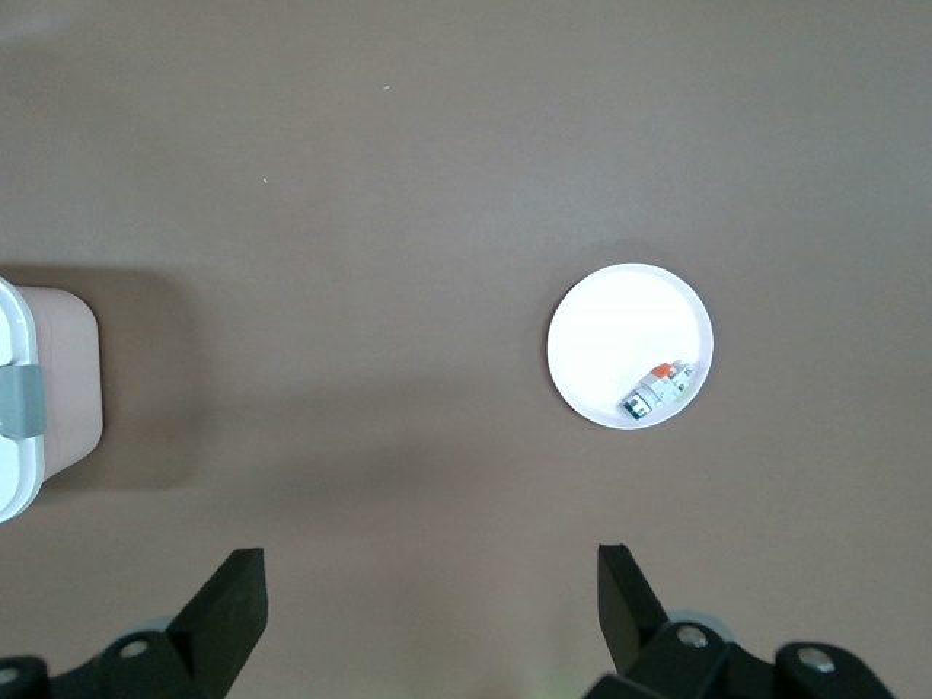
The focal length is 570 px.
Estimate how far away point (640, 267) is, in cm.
62.0
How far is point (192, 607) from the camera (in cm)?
11.9
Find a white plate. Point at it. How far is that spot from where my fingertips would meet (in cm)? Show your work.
Where the fingertips would meet: at (432, 557), depth ≈ 16.4 cm
White plate: at (629, 319), depth ≈ 62.9 cm
Ahead = object depth - fingertip depth = 62.9 - 16.4 = 46.5 cm
Right of the fingertips ≈ 19.0 cm
Down from the fingertips ≈ -9.6 cm
Distance = √(ahead² + right² + down²) = √(46.5² + 19.0² + (-9.6)²) = 51.1 cm
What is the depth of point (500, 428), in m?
0.651
